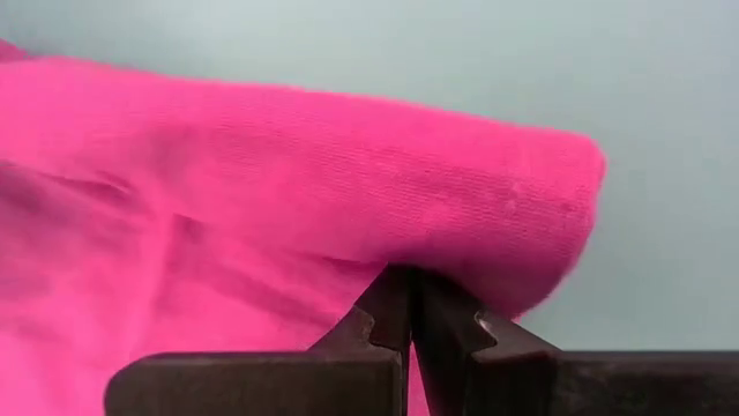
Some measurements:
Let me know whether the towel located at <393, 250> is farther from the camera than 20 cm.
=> Nope.
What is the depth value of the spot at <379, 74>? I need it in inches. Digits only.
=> 4.8
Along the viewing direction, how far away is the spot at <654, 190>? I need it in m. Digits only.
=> 0.101
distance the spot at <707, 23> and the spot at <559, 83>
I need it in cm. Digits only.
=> 4.1
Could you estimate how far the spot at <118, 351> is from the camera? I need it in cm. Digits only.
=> 14.5
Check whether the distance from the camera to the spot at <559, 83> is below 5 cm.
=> Nope.
